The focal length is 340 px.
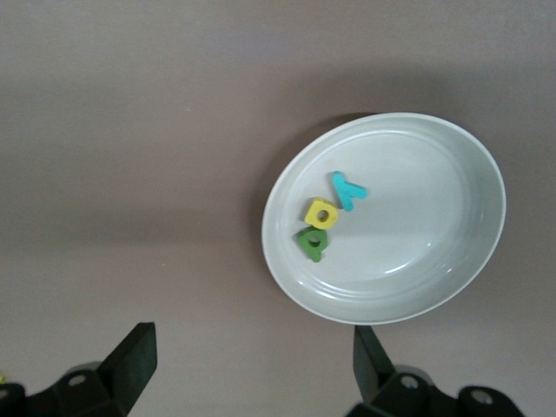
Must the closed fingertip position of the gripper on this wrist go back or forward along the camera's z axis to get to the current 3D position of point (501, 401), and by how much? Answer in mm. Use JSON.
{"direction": "back", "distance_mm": 70}

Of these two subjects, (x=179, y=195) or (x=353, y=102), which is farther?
(x=179, y=195)

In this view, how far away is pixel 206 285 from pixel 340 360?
17.7 centimetres

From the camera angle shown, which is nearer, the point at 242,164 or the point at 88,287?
the point at 242,164

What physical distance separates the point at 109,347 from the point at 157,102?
0.898 ft

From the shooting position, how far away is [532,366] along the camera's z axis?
0.38 metres

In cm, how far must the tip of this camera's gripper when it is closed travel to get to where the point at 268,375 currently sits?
25.8

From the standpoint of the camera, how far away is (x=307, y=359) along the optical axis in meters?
0.37

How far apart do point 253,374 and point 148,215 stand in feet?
0.73

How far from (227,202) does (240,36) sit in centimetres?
12.9

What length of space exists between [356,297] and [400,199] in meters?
0.10

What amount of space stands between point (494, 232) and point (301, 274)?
168mm

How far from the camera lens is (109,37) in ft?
0.76

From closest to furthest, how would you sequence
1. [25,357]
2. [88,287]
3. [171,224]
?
[171,224] → [88,287] → [25,357]

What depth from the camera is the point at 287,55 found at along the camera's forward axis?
238 mm

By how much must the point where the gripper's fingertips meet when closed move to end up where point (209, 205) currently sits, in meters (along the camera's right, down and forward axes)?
(-0.050, -0.064, 0.126)

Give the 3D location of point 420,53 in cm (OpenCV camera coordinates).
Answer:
(10.1, -11.2, 23.9)

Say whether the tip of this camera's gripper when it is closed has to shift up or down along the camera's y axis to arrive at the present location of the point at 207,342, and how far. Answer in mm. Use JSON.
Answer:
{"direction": "down", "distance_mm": 84}

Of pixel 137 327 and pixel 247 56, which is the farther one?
pixel 247 56

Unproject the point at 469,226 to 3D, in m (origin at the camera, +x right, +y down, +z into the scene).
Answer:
(0.164, 0.014, 0.289)

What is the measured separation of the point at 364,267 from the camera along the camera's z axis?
12.41 inches

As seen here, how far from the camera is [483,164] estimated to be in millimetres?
254

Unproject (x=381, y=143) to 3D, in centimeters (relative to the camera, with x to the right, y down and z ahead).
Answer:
(7.9, -5.1, 26.1)

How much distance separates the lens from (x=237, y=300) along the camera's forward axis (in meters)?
0.34

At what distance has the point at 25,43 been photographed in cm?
23.3

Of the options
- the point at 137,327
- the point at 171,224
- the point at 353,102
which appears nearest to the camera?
the point at 137,327

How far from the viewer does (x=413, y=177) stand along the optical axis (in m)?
0.28
